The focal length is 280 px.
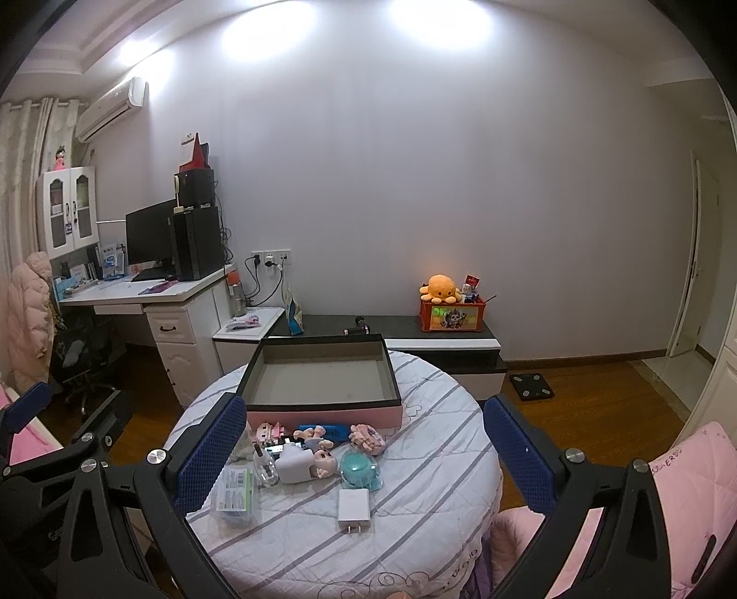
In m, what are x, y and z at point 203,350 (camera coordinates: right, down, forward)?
(-0.803, 0.172, 1.268)

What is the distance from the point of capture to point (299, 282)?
160.1 centimetres

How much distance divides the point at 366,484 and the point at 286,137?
159.1 centimetres

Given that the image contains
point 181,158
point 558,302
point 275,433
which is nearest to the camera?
point 275,433

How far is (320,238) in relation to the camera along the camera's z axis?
150.1 centimetres

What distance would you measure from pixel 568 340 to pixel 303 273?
1.835 metres

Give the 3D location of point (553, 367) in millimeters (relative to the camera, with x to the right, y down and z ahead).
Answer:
(1376, 364, 1708)

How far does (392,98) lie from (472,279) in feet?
3.593

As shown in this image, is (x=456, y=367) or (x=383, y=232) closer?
(x=456, y=367)

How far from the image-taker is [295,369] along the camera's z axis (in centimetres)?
59.8

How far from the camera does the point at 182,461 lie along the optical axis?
0.063 metres

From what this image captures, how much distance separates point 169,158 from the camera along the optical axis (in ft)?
4.345

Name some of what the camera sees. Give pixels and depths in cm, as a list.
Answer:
- round quilt-covered desk (415, 530): 26.8 cm
- white plug-in charger (353, 509): 29.0 cm
- shallow pink-sided box (323, 376): 57.8 cm

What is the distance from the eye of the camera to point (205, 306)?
128.1 centimetres

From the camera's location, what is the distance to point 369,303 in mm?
1624

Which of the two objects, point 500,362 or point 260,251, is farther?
point 260,251

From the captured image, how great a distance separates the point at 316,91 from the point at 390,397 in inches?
61.41

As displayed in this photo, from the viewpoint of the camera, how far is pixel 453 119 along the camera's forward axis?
1196 mm
